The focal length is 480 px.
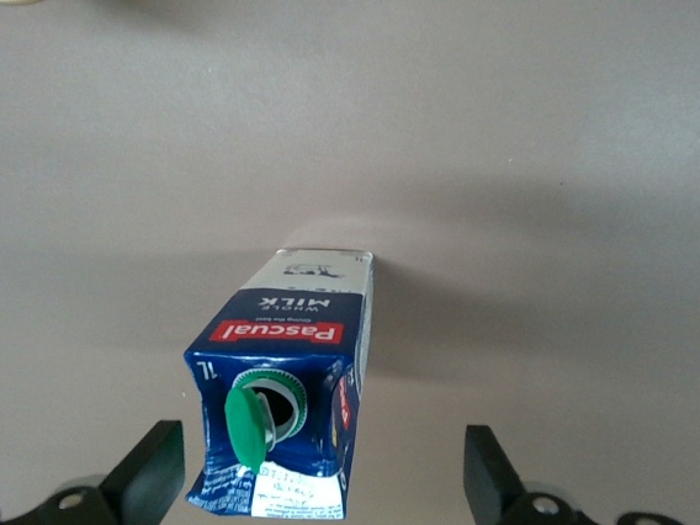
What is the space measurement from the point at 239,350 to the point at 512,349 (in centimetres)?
26.5

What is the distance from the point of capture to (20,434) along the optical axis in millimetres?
440

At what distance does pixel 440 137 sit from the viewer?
0.35 metres

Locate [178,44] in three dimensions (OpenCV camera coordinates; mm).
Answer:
(-124, -157, 347)

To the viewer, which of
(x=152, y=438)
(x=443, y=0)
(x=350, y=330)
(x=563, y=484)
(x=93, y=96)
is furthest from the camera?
(x=563, y=484)

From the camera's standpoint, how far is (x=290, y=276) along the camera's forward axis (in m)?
0.29

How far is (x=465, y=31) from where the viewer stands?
1.090ft

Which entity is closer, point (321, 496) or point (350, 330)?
point (321, 496)

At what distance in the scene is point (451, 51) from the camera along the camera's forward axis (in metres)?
0.34

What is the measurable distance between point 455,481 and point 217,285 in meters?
0.27

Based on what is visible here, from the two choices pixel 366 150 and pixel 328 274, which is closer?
pixel 328 274

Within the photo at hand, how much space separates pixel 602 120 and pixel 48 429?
1.752 ft

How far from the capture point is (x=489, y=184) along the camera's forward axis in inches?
14.02

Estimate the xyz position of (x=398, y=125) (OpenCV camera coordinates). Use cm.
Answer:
(3.6, -10.0, 35.0)

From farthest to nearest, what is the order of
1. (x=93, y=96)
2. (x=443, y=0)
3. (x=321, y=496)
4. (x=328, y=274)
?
1. (x=93, y=96)
2. (x=443, y=0)
3. (x=328, y=274)
4. (x=321, y=496)

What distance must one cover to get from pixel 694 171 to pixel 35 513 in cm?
41.9

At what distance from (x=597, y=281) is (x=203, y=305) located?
0.32 m

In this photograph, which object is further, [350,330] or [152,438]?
[350,330]

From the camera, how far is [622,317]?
37.4cm

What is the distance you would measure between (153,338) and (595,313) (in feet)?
1.20

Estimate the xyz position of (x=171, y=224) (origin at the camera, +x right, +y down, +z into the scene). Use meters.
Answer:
(-0.141, -0.030, 0.381)

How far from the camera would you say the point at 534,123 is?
344mm

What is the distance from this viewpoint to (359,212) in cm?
36.8
